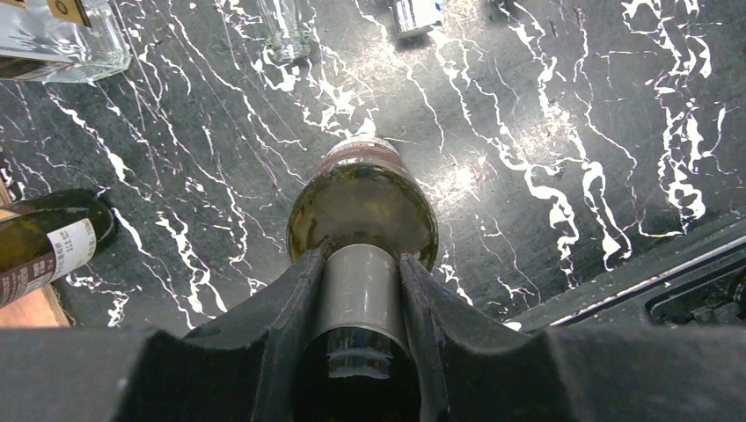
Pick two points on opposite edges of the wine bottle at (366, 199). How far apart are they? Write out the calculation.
True size ~ 5.8 cm
Edges: (300, 195), (428, 204)
Apparent size = sqrt((428 - 300)**2 + (204 - 195)**2) = 128 px
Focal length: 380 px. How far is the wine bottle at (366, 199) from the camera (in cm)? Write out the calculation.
Depth = focal length * true size / apparent size = 380 * 5.8 / 128 = 17.2 cm
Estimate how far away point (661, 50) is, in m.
0.31
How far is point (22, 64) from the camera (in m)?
0.26
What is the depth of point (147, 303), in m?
0.42
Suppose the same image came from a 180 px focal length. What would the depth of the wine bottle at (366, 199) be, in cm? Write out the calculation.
Depth = focal length * true size / apparent size = 180 * 5.8 / 128 = 8.2 cm
